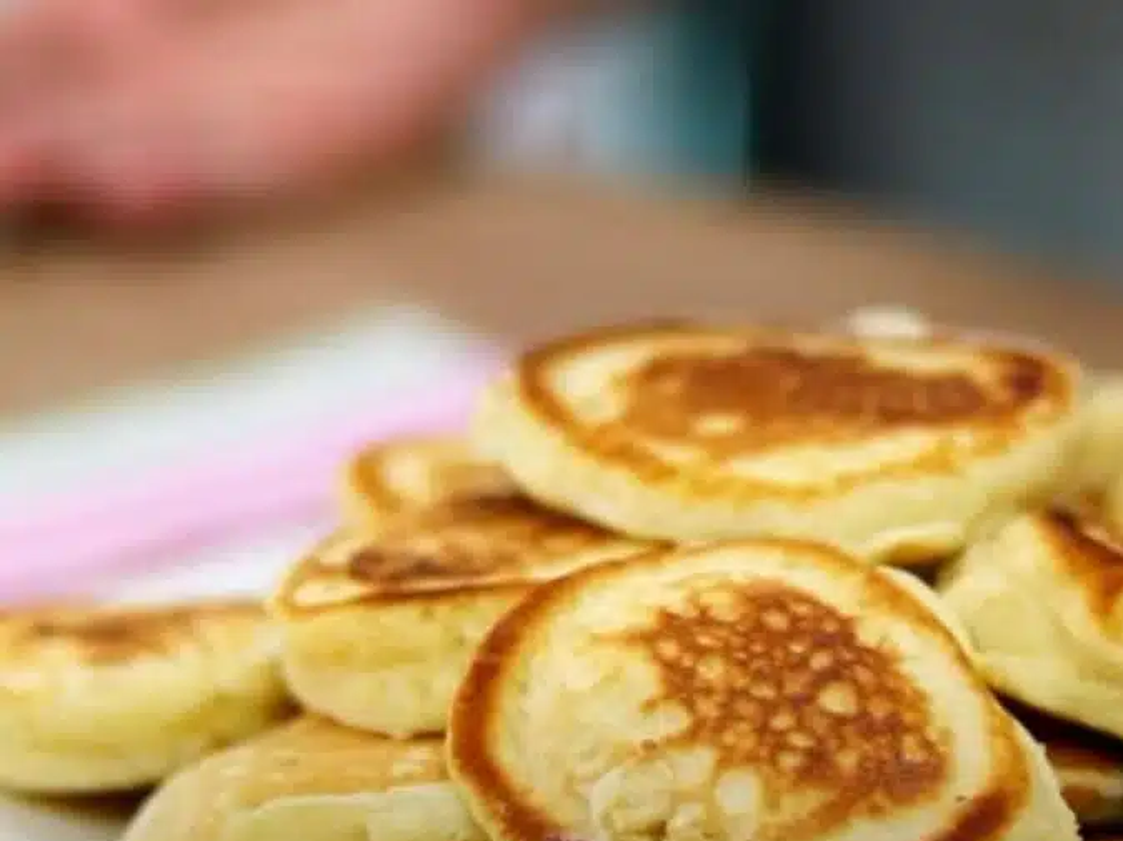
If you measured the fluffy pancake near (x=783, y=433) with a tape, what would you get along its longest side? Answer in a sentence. The real-world length of the fluffy pancake near (x=783, y=433) comes to approximately 0.078 m.
